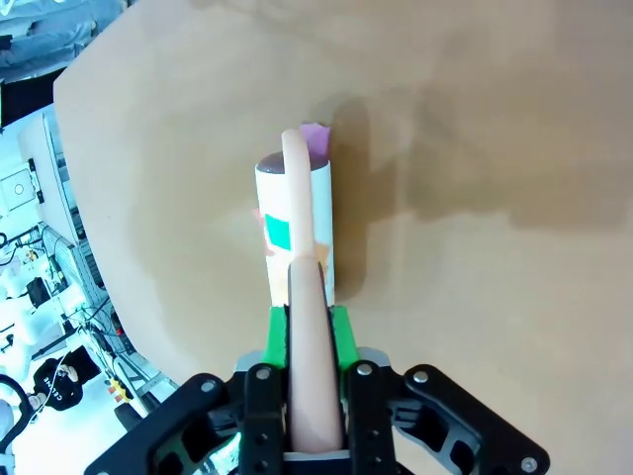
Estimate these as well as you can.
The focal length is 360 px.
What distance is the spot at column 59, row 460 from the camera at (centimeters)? about 210.4 centimeters
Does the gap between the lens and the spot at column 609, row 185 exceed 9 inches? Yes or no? no
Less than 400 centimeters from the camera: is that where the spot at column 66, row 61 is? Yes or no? yes
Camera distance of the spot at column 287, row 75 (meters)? about 0.207 meters
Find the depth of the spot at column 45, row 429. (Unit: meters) about 2.222 meters
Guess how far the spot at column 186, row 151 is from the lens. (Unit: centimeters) about 30.5 centimeters
